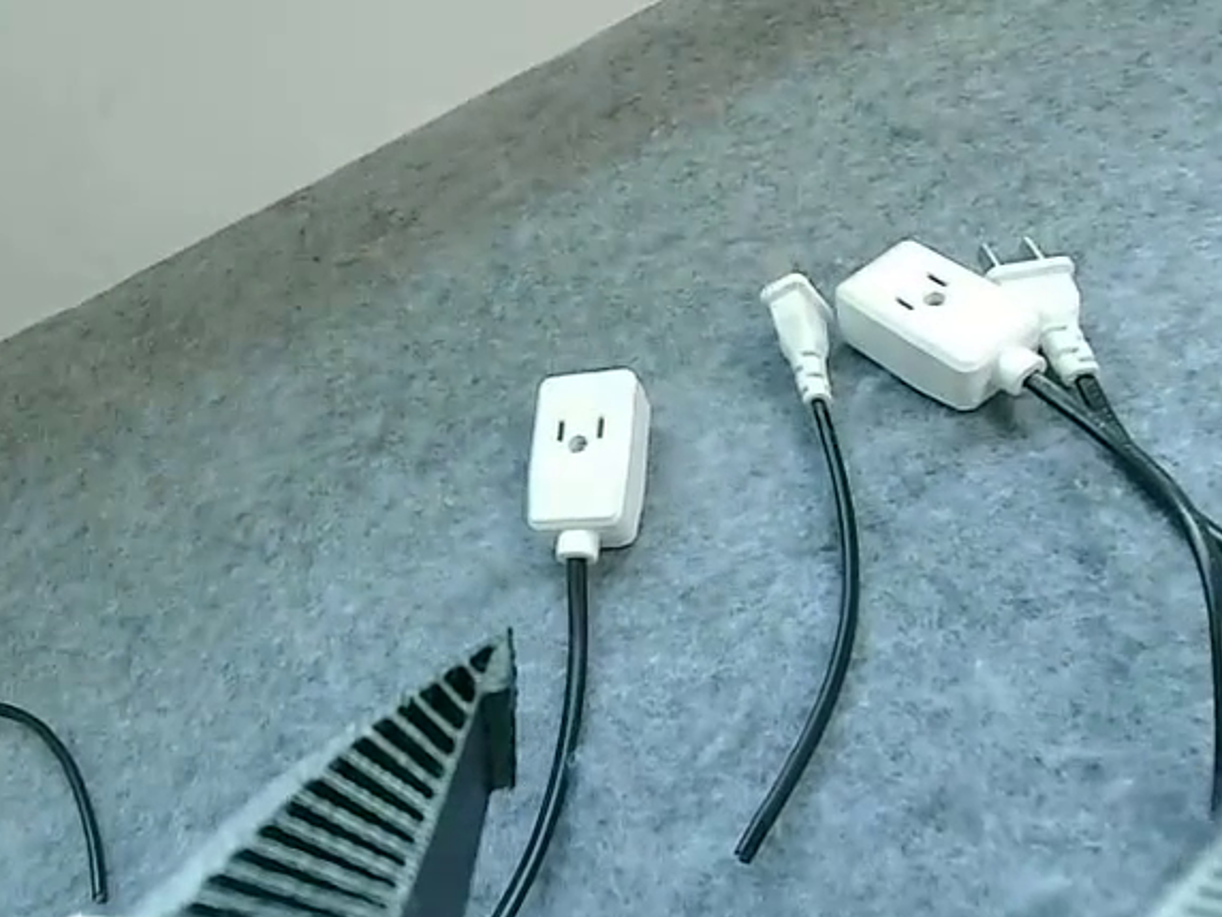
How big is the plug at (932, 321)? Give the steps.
True size ≈ 5.4 cm
Edge pixels: (858, 272), (1024, 382)
Apparent size = √((1024 - 858)² + (382 - 272)²) = 199 px
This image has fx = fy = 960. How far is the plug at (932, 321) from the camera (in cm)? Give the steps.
Depth = focal length · true size / apparent size = 960 · 5.4 / 199 = 26.1 cm
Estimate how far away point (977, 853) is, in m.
0.198
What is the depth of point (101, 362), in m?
0.393
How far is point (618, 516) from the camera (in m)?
0.253
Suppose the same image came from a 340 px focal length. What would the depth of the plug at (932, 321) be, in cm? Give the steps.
Depth = focal length · true size / apparent size = 340 · 5.4 / 199 = 9.2 cm
